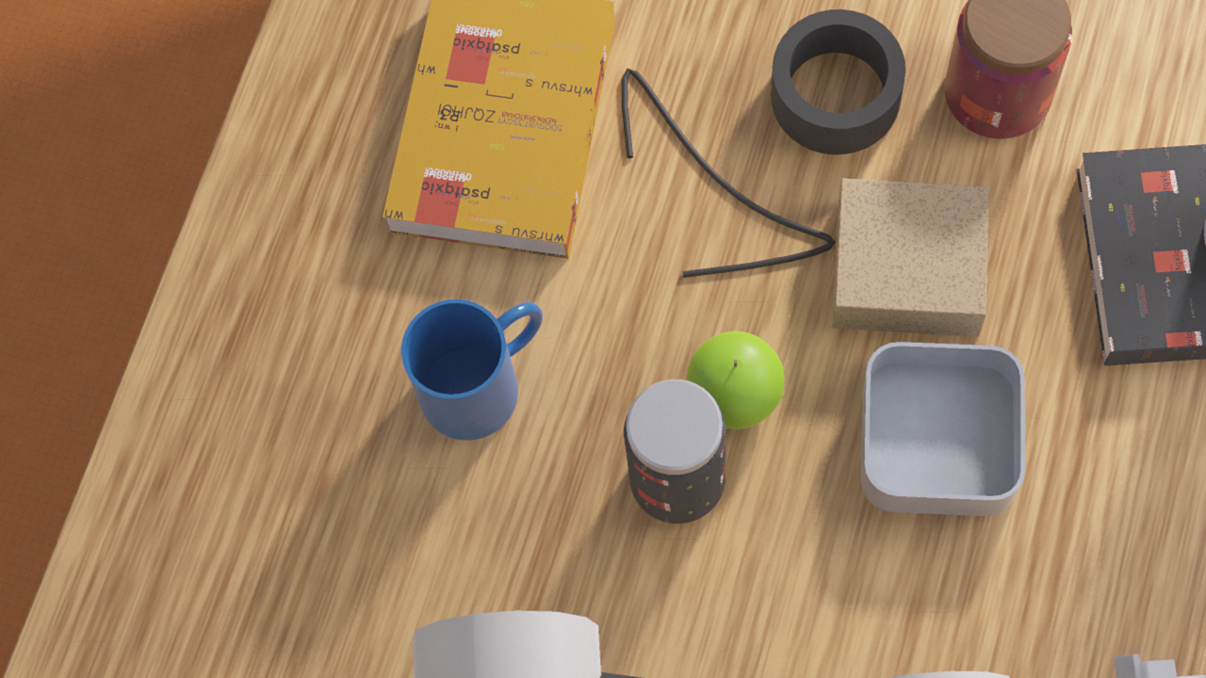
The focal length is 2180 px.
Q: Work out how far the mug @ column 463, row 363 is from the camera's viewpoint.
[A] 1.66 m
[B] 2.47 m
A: [A] 1.66 m
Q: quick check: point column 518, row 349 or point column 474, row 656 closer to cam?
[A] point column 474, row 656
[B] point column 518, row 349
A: [A] point column 474, row 656
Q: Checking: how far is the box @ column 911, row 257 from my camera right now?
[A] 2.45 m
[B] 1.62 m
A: [B] 1.62 m
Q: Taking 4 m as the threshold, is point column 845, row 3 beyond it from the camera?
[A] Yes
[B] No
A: [B] No
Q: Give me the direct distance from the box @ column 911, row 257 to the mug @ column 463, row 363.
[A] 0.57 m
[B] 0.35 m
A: [B] 0.35 m
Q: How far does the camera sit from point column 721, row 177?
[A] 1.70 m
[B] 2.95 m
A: [A] 1.70 m
